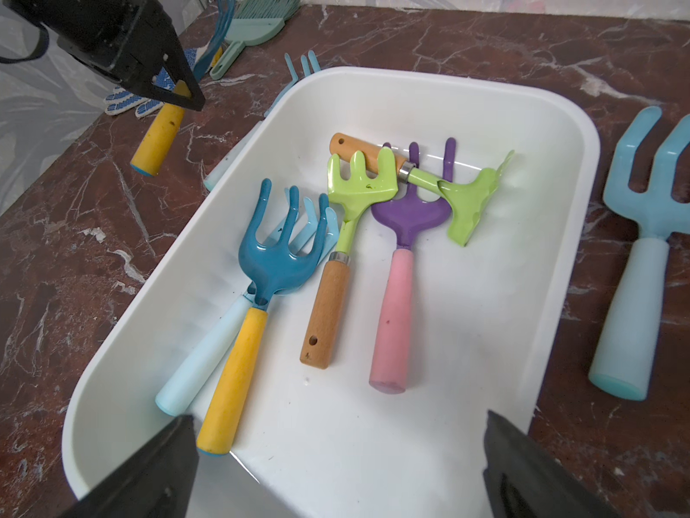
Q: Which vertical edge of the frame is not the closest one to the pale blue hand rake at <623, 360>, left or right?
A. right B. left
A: B
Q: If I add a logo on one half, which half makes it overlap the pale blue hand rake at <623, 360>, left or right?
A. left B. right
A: B
